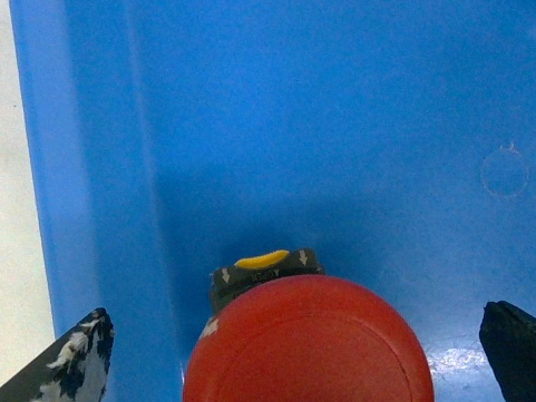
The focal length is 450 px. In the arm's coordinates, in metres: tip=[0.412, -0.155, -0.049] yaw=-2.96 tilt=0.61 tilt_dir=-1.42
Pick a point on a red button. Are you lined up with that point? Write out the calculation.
Red button: at (308, 379)
Going straight down, the gripper lands at: (303, 325)
Gap right in the image: about -0.002 m
Gap up in the image: about -0.005 m
Image right, in the arm's axes = (cos(yaw), sin(yaw)) = (cos(-2.96), sin(-2.96)) = (-0.984, -0.181)
Image up, in the arm's axes = (-sin(yaw), cos(yaw)) = (0.181, -0.984)
Move = gap right * image right + gap up * image up = -0.002 * (-0.984, -0.181) + (-0.005) * (0.181, -0.984) = (0.001, 0.005) m
Target = tip + move = (0.412, -0.155) + (0.001, 0.005) = (0.413, -0.150) m
Length of the move = sqrt(0.001^2 + 0.005^2) = 0.005 m
Lined up (within 0.02 m)? 0.005 < 0.02, so yes
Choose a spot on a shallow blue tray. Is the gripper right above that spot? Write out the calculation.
Shallow blue tray: at (341, 110)
Going straight down, the gripper lands at: (303, 325)
Gap right in the image: about 0.018 m
Gap up in the image: about 0.062 m
Image right, in the arm's axes = (cos(yaw), sin(yaw)) = (cos(-2.96), sin(-2.96)) = (-0.984, -0.181)
Image up, in the arm's axes = (-sin(yaw), cos(yaw)) = (0.181, -0.984)
Move = gap right * image right + gap up * image up = 0.018 * (-0.984, -0.181) + 0.062 * (0.181, -0.984) = (-0.006, -0.064) m
Target = tip + move = (0.412, -0.155) + (-0.006, -0.064) = (0.406, -0.219) m
Length of the move = sqrt((-0.006)^2 + (-0.064)^2) = 0.064 m
Lined up (within 0.02 m)? 0.064 >= 0.02, so no
